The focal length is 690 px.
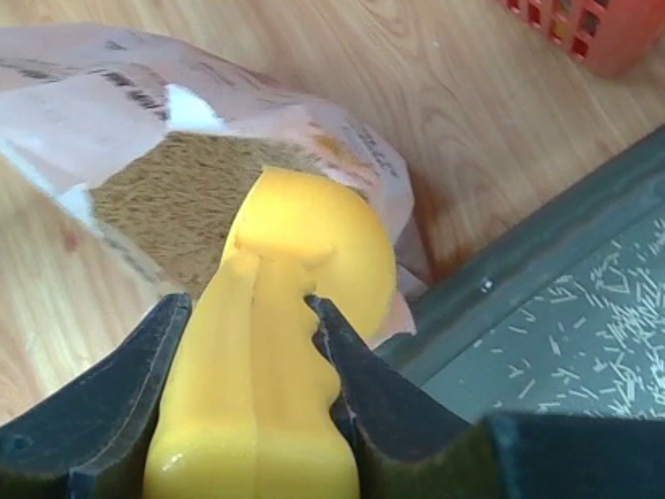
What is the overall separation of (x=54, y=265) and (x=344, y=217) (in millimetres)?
359

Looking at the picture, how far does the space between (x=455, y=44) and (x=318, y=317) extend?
1.089ft

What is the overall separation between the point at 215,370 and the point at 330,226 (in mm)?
95

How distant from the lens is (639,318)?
38.5cm

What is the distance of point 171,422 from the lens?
7.7cm

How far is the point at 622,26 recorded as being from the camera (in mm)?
291

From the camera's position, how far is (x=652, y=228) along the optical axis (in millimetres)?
387

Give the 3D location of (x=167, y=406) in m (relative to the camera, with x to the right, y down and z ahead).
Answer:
(-0.020, 0.019, 0.083)

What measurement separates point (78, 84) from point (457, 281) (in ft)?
0.670

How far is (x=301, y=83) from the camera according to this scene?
0.445 meters

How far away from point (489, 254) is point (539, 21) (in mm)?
141

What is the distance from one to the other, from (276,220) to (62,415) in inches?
4.01

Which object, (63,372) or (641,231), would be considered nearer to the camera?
(641,231)

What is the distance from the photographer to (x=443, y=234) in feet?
1.369

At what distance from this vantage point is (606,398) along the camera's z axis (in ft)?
1.267

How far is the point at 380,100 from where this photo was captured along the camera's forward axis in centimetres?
43.2

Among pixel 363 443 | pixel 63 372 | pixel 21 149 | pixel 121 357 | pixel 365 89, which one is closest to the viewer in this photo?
pixel 363 443

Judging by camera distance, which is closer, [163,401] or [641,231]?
[163,401]

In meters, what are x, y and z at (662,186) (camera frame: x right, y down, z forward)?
(0.137, -0.027, 0.310)

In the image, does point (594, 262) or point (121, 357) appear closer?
point (121, 357)

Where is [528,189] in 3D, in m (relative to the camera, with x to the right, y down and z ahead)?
(0.109, -0.034, 0.408)

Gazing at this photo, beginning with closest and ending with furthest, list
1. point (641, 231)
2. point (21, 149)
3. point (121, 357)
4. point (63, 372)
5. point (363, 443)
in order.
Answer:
1. point (363, 443)
2. point (121, 357)
3. point (21, 149)
4. point (641, 231)
5. point (63, 372)

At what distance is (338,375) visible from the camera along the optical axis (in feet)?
0.325
